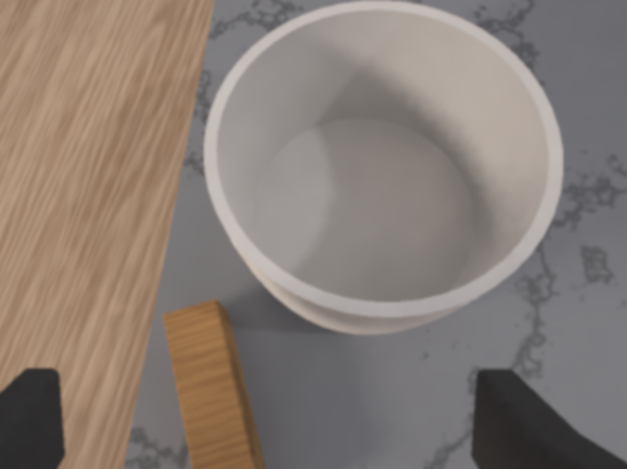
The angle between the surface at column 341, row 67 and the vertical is 3 degrees.
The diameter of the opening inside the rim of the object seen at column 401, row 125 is 10.0 centimeters.
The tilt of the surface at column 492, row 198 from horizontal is 85 degrees.
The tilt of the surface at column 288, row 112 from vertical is 5 degrees.
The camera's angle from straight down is 18 degrees.
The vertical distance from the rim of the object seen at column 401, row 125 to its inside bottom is 6.6 centimeters.
